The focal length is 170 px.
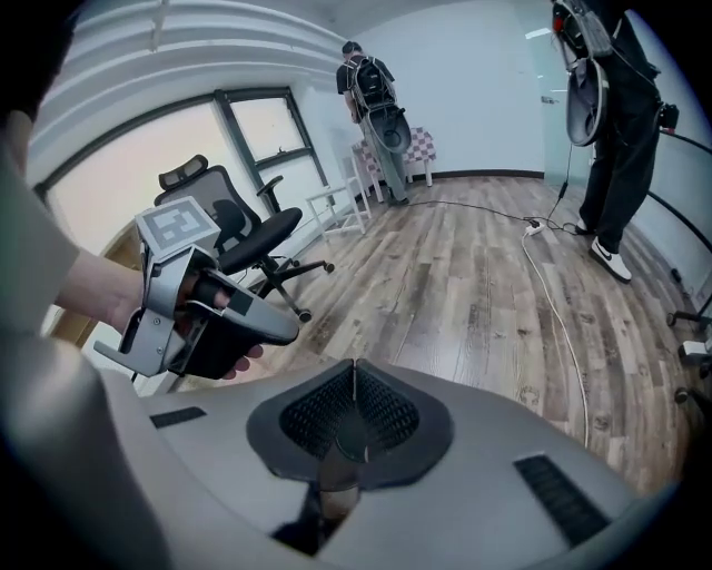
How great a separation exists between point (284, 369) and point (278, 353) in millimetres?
99

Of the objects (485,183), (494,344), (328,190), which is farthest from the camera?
(485,183)

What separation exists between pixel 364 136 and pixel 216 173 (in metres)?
1.352

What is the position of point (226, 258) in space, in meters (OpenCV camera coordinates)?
(-0.500, -0.087, 0.546)

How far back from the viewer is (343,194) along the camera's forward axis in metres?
2.182

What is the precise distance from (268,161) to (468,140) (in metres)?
2.465

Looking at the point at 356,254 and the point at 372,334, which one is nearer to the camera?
the point at 372,334

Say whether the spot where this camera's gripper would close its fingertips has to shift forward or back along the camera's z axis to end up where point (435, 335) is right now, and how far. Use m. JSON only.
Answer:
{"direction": "forward", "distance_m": 0.456}

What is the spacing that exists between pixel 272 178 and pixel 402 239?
1475 millimetres

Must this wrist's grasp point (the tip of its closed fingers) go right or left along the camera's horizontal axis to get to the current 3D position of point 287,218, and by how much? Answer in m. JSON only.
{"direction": "left", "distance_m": 0.323}

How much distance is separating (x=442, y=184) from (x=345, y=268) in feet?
6.226

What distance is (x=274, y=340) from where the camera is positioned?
14.3cm

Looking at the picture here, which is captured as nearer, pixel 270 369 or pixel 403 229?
pixel 270 369

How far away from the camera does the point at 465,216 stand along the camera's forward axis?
44.15 inches

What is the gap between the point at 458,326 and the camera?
553 mm

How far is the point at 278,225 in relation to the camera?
70.1 centimetres

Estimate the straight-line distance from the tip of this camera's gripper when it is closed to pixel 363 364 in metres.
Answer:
0.015

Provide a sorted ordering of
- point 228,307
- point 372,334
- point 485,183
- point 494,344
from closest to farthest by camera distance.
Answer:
point 228,307 → point 494,344 → point 372,334 → point 485,183

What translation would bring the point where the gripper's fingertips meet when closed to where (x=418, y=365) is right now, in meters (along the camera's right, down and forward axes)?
(0.211, 0.225, 0.397)

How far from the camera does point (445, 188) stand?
1.726m

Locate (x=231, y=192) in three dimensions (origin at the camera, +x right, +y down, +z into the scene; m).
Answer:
(-0.835, -0.598, 0.891)

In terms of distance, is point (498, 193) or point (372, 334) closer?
point (372, 334)

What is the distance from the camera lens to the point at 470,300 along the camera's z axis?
61.7 cm

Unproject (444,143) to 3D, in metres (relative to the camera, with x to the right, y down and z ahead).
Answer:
(1.198, -1.901, 1.762)

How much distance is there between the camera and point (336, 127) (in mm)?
1711

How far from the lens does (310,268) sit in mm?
1027

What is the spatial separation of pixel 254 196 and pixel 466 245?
1.817m
